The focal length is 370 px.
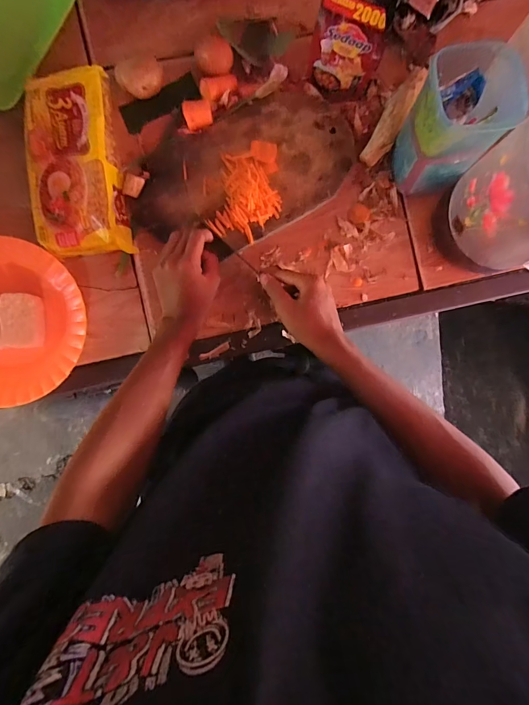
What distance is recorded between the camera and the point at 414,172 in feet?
1.631

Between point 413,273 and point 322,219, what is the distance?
0.157m

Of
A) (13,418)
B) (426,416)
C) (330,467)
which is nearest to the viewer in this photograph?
(330,467)

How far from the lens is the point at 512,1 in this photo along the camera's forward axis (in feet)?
1.816

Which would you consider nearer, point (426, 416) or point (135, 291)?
point (426, 416)

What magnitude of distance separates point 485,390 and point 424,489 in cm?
84.6

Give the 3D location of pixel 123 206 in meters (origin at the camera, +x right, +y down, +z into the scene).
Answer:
(-0.195, -0.201, 0.513)

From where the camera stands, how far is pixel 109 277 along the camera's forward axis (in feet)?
1.730

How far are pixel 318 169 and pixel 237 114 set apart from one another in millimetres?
139

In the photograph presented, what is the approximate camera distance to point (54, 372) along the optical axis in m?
0.500

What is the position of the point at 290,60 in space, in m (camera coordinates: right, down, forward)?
(0.039, -0.433, 0.556)

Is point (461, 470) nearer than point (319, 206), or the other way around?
point (461, 470)

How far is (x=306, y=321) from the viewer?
44.7 centimetres

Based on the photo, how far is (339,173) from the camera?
535 millimetres

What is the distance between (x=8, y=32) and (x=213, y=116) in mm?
287

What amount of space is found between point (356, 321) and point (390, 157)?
24.2 centimetres

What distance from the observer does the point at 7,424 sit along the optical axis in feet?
4.412

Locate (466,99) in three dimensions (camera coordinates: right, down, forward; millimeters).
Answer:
(246, -309, 462)

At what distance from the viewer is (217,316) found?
535 mm

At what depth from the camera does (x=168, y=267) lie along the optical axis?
18.24 inches

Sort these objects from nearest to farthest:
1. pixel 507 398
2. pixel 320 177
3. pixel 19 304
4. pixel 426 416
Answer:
pixel 426 416
pixel 19 304
pixel 320 177
pixel 507 398

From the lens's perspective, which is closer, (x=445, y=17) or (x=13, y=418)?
(x=445, y=17)

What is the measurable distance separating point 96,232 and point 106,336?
139mm
